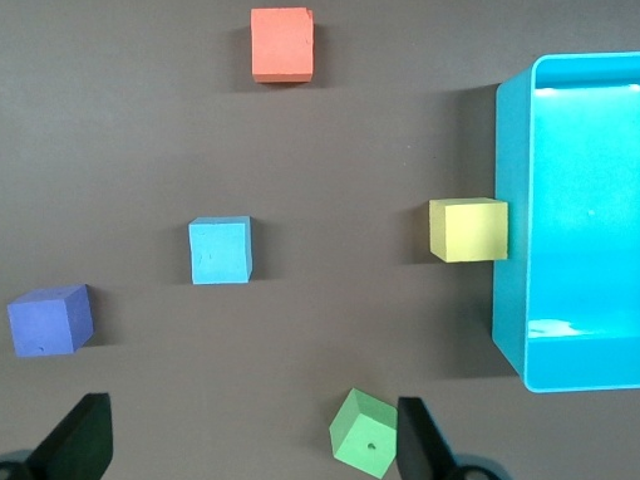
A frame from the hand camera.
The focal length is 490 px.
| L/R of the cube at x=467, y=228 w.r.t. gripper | right |
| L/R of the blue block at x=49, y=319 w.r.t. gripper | left |
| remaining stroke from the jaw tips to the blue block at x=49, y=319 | 33.8 centimeters |
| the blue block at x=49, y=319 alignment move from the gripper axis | left 23.8 centimeters and down 7.3 centimeters |
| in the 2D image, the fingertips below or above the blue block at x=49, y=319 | below |
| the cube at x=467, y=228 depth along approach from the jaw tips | 33.0 centimeters |
